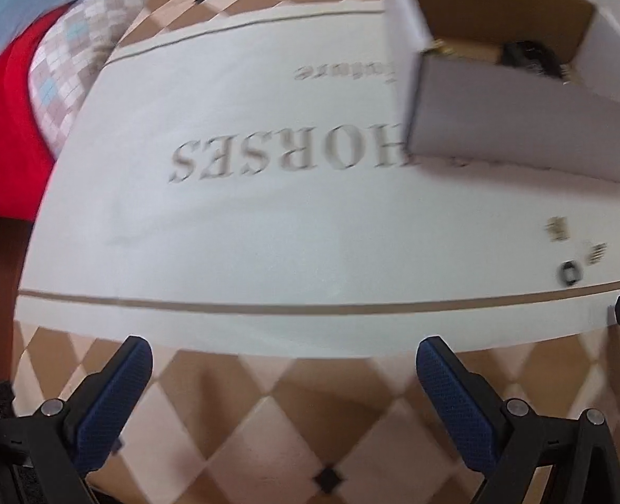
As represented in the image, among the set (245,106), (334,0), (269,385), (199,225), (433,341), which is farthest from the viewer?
(334,0)

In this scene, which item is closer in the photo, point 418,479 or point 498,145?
point 418,479

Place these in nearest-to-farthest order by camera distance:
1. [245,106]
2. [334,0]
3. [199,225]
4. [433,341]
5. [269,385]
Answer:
[433,341]
[269,385]
[199,225]
[245,106]
[334,0]

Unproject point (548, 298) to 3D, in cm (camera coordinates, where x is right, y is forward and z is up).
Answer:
(12.8, 13.7, -2.5)

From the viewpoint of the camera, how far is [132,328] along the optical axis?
6.17 inches

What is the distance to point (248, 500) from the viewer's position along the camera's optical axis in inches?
4.90

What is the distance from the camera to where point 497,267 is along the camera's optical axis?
0.145 meters

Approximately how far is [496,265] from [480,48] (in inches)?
6.65

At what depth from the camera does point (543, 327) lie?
0.436 feet

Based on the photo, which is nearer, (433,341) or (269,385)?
(433,341)

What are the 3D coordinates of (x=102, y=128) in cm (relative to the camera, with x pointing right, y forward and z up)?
(-16.5, 20.6, 10.0)

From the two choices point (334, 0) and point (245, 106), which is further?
point (334, 0)

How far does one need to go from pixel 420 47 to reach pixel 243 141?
0.117 metres

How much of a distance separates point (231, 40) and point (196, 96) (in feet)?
0.216

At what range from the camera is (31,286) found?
17.3 centimetres

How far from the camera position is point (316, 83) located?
190 mm

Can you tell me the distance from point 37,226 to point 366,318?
249 mm

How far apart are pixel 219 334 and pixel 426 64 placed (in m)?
0.152

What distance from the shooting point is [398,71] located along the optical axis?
0.163m

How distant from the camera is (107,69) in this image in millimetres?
232

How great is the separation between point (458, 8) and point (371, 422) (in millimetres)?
264

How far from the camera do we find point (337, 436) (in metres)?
0.132

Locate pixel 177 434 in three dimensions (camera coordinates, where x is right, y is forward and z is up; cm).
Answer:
(-6.6, 13.8, -9.5)
